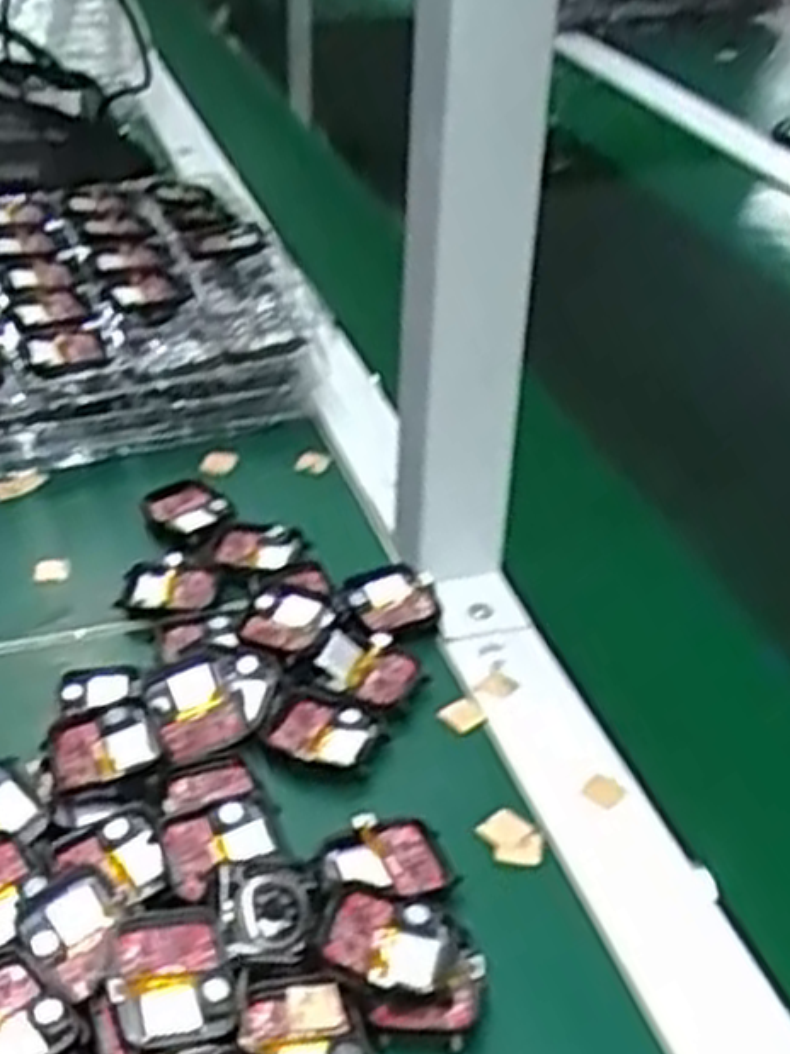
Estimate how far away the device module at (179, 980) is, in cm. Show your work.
Endpoints: (170, 909), (170, 1049)
Physical span: about 4.4 cm
Apparent span = 1049 - 909 = 140 px
Focal length: about 1330 px
Depth = focal length * physical span / apparent span = 1330 * 4.4 / 140 = 41.8 cm
